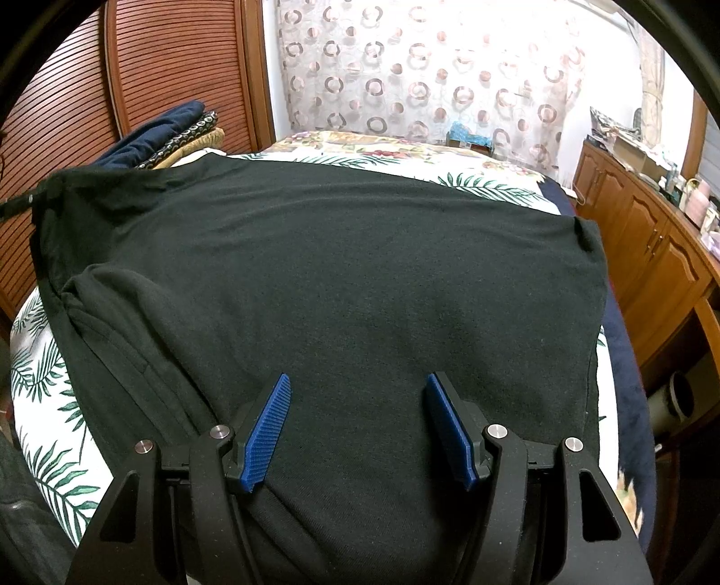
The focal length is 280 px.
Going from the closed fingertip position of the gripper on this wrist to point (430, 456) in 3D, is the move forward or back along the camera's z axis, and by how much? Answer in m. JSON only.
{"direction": "back", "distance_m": 0.036}

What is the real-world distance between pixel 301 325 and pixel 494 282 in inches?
4.30

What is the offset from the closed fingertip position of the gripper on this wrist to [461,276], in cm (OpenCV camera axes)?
(5.8, -5.4, 2.2)

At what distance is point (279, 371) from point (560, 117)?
219.3 cm

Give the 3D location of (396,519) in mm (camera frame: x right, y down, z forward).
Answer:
(14, 76, 77)

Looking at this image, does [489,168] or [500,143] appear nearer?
[489,168]

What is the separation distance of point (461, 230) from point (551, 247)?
73 mm

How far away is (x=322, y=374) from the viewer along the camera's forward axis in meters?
0.119

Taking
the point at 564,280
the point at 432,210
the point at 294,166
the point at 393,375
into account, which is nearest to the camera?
the point at 393,375

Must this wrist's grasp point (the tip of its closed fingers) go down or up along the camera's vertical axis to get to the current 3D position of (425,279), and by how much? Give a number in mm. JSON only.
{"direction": "up", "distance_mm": 51}

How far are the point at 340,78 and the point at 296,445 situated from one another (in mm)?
2274

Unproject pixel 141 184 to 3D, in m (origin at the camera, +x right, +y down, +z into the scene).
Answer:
(-0.277, -0.155, 0.249)

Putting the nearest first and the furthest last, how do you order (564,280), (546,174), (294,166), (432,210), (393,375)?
(393,375), (564,280), (432,210), (294,166), (546,174)

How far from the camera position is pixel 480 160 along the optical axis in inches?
42.94

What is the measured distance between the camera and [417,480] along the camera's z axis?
0.286 feet

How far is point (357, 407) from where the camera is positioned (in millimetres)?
109

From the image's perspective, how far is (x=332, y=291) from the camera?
15.2cm

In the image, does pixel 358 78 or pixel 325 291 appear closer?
pixel 325 291

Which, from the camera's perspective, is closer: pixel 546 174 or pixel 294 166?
pixel 294 166

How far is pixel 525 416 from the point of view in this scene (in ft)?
0.313

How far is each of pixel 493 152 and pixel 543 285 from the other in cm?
196.2

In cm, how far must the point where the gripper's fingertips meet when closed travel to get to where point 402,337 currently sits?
2.9

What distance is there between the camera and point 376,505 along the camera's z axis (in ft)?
0.265

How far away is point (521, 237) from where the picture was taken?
0.176 metres

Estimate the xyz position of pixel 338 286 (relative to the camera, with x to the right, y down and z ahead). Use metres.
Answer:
(-0.011, -0.010, 0.154)

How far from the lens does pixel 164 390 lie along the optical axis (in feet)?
0.365

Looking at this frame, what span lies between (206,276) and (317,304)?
0.085 m
